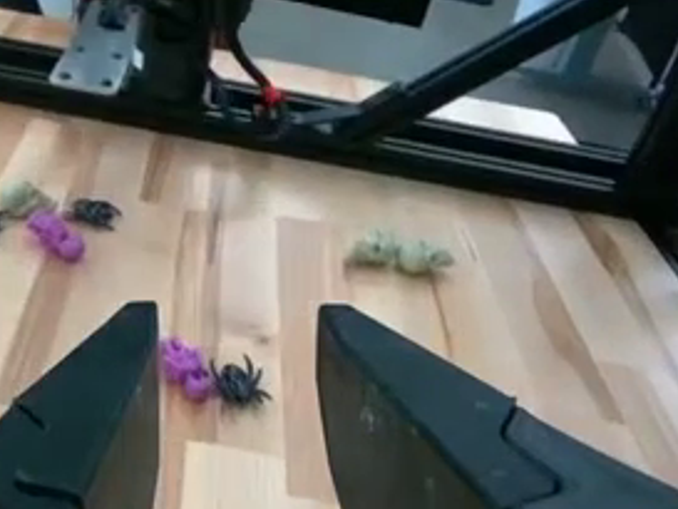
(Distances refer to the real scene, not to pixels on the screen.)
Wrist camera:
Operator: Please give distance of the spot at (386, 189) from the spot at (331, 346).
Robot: about 19.1 inches
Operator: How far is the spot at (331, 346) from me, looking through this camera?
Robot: about 3.9 inches
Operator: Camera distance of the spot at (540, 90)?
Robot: about 125.3 inches
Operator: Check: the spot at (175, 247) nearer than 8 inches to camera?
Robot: nope
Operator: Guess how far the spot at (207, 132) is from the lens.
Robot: about 22.3 inches
